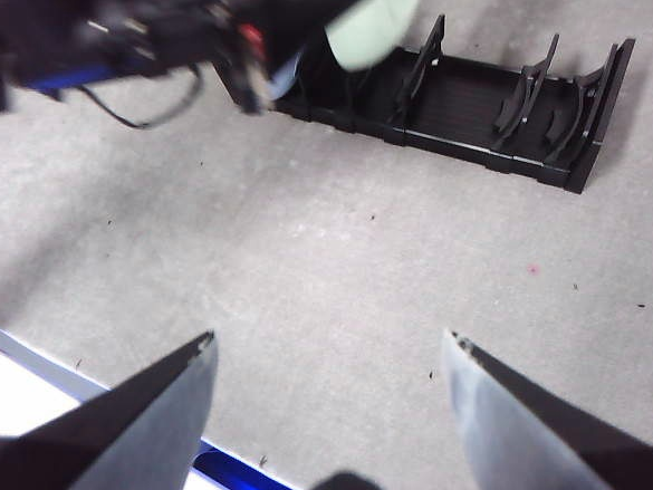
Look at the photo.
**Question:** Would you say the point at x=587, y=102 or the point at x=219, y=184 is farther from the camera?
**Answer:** The point at x=219, y=184

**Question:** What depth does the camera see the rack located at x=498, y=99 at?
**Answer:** 0.525 meters

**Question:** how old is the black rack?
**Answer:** Can't tell the rack's age from a photo.

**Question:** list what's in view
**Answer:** A black rack with upright dividers, a pale green item and a pale blue item by it, a blurry dark robot arm or tool with a cable, two gripper fingers, a grey surface with small dark specks, and something blue and white at the lower left.

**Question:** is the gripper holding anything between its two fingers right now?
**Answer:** No, the space between the fingers is empty.

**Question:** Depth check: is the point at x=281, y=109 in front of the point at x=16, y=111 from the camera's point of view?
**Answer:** Yes

